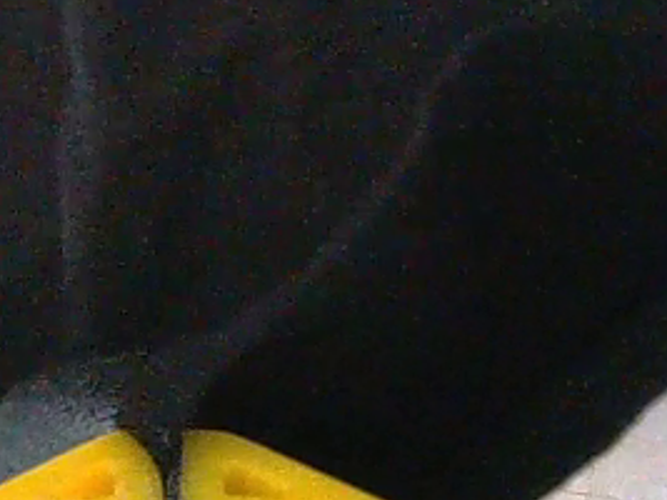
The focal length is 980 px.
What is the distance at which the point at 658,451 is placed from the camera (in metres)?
0.228

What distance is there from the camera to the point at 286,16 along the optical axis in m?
0.242

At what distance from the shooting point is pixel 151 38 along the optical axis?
9.84 inches

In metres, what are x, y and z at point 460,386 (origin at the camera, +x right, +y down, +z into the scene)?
(0.026, 0.028, 0.219)

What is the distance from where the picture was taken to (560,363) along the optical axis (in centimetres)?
22.3

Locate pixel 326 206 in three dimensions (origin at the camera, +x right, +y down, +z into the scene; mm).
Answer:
(-2, -11, 245)

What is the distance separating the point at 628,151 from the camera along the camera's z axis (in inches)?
8.43

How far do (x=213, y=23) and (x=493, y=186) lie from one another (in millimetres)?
83

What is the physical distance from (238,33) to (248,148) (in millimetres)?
29

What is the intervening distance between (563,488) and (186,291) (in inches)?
3.88

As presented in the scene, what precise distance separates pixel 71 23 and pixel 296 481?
0.205 meters

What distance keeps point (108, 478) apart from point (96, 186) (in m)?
0.182

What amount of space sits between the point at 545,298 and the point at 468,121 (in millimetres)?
40

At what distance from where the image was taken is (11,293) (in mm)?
278

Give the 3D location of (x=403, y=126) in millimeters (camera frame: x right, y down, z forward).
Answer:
(16, -29, 233)

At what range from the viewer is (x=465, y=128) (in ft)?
0.704

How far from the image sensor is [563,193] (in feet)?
0.708

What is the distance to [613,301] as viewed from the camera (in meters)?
0.221
